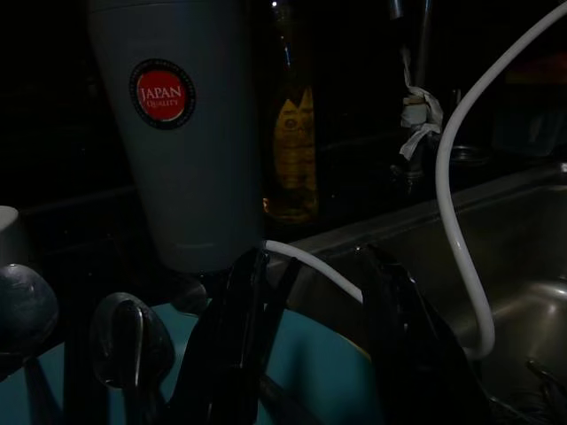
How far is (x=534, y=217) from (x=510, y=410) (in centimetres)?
28.0

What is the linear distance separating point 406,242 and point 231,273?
0.398m

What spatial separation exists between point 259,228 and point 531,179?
17.41 inches

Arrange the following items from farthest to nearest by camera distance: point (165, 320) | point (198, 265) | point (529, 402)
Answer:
point (529, 402) > point (198, 265) > point (165, 320)

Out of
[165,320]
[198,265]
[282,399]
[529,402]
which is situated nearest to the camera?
[282,399]

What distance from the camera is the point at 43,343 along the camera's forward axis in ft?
0.749

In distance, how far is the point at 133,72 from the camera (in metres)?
0.252

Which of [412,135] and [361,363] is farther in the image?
[412,135]

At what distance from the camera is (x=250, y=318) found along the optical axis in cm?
7.9

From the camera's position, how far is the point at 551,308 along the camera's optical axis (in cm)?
56.8

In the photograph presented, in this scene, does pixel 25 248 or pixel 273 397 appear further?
pixel 25 248

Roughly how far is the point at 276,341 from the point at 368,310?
141mm

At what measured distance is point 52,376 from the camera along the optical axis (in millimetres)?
199

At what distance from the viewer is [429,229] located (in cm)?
46.2

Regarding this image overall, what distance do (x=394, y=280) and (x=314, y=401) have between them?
0.428 feet

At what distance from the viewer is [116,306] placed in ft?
0.761

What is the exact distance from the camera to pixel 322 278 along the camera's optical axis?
386 millimetres

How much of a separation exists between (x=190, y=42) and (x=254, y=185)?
5.16 inches

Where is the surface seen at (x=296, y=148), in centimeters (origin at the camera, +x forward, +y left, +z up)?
(38.7, -1.2, 6.5)

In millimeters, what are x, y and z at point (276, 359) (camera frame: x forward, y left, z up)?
(210, 5, -88)

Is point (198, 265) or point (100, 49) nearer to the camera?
point (100, 49)

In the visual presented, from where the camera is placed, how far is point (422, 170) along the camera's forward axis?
1.677ft

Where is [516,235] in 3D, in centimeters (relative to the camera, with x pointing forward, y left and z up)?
(54.3, -35.3, -4.0)
